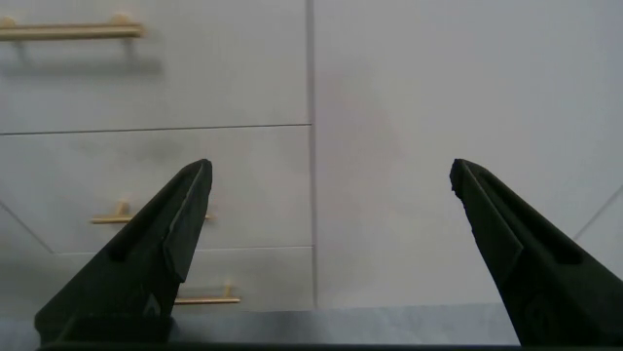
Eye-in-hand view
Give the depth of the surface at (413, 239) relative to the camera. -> 44.6 centimetres.
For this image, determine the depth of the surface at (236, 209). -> The surface at (236, 209) sits about 39.1 centimetres away.
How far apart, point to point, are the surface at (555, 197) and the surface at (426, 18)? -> 29.8 centimetres
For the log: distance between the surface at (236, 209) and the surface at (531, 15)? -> 34.0 centimetres or so.
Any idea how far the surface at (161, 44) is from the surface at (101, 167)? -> Roughly 16.9 centimetres in a straight line.
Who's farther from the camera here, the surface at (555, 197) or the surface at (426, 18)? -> The surface at (555, 197) is further away.
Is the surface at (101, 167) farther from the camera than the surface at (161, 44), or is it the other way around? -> The surface at (101, 167) is the more distant one.
